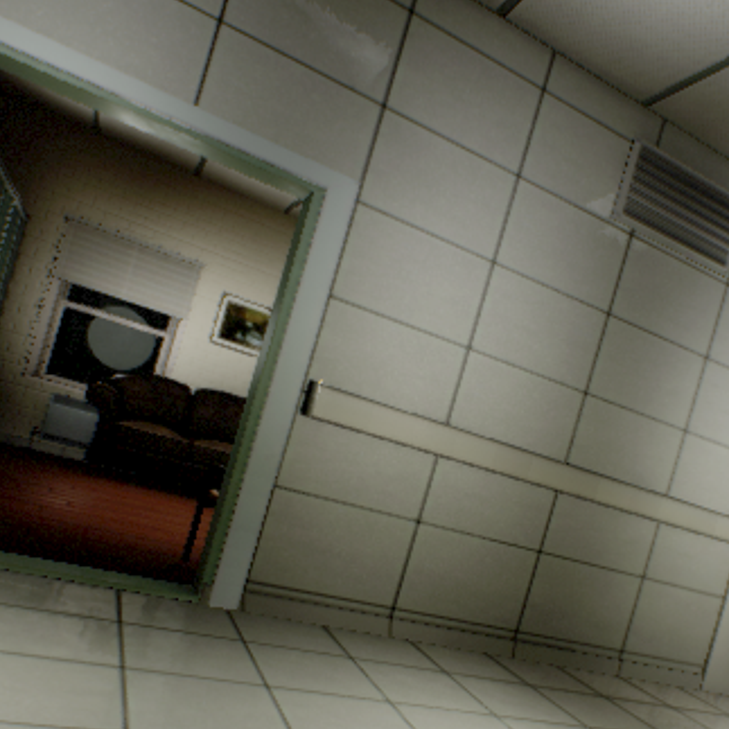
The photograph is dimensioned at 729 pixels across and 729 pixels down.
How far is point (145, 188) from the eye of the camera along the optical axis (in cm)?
831

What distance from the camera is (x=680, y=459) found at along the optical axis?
440 centimetres

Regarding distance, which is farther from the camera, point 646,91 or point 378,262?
point 646,91

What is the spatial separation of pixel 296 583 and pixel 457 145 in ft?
7.92

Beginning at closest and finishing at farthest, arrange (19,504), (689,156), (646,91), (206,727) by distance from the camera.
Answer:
1. (206,727)
2. (646,91)
3. (689,156)
4. (19,504)

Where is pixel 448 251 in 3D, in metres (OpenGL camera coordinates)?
(0.46, 0.57, -3.92)

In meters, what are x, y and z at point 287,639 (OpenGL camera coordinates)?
(-0.34, -1.26, -3.20)

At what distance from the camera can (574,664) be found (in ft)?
13.5

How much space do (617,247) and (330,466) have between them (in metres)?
2.13

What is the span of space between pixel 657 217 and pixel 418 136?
156 cm

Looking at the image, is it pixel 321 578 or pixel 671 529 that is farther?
pixel 671 529

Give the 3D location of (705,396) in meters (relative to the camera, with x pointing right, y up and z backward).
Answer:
(2.21, -0.21, -4.47)

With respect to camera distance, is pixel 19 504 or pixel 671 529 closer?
pixel 671 529

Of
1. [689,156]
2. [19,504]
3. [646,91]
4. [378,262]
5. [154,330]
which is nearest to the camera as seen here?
[378,262]

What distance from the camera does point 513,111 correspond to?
406 cm

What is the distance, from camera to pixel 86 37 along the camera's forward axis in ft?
11.2

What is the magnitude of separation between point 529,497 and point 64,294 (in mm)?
5973

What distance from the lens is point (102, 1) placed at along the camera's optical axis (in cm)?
344

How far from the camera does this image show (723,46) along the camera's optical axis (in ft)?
11.8

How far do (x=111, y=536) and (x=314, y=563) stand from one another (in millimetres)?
1543

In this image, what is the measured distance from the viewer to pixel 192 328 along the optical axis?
27.6ft

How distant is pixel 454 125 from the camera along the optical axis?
155 inches

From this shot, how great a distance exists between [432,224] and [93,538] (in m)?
2.64
